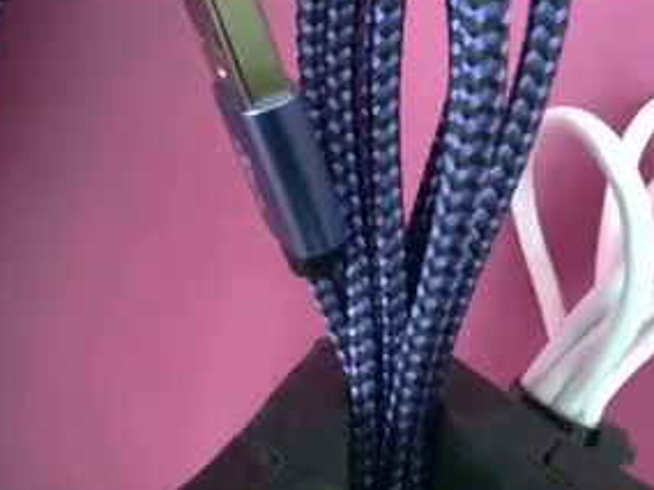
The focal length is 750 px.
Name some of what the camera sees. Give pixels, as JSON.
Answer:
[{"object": "dark purple cable", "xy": [434, 95]}]

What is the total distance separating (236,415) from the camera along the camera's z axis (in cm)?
13.4

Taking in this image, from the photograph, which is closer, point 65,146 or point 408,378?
point 408,378

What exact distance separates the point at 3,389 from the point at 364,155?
0.087 m

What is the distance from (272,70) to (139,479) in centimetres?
8.9

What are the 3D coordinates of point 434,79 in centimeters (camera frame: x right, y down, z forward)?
(1.7, -2.7, 12.0)

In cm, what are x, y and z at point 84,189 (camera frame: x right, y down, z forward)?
(-4.1, -0.9, 12.6)

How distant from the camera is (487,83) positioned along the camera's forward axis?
7.5 centimetres

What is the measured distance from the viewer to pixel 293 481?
6.4 centimetres

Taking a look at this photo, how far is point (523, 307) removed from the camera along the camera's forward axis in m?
0.128

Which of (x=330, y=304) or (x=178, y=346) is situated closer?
(x=330, y=304)

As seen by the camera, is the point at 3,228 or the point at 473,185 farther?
the point at 3,228

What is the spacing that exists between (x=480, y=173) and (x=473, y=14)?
16 millimetres

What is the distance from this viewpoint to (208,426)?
0.135 meters

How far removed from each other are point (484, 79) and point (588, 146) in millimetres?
37

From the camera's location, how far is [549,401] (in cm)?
10.6

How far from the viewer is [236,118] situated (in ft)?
0.262

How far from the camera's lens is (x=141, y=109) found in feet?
0.404
